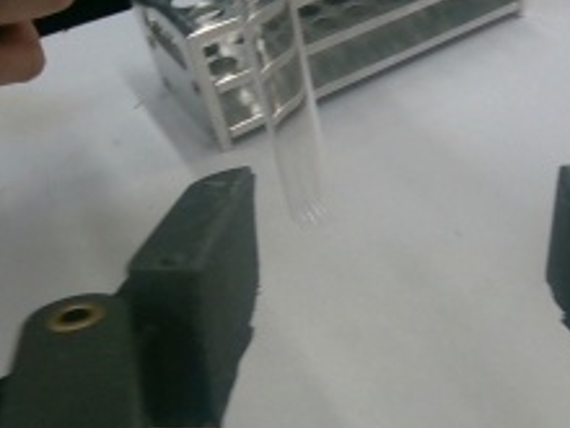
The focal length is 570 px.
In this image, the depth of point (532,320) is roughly 0.217 meters.
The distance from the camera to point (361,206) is 0.282 meters.
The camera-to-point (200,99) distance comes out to 0.323 meters.
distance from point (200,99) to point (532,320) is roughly 0.209 meters
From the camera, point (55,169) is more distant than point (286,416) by 0.138 meters.
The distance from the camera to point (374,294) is 0.242 meters.
